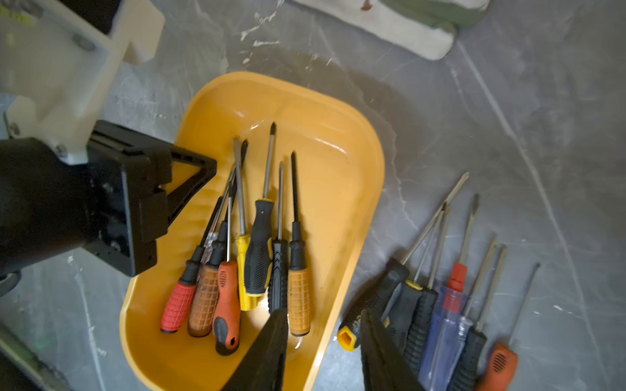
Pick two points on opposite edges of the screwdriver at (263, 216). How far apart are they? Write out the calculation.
True span ≈ 15.6 cm
Edges: (254, 295), (274, 123)
Apparent span = √((274 - 254)² + (295 - 123)²) = 173 px
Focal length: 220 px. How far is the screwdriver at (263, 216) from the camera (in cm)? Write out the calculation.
Distance = focal length · true span / apparent span = 220 · 15.6 / 173 = 19.8 cm
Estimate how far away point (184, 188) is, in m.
0.19
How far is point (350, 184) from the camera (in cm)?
21.6
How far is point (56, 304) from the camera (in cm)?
27.1
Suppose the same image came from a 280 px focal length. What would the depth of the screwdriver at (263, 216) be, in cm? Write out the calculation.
Distance = focal length · true span / apparent span = 280 · 15.6 / 173 = 25.2 cm
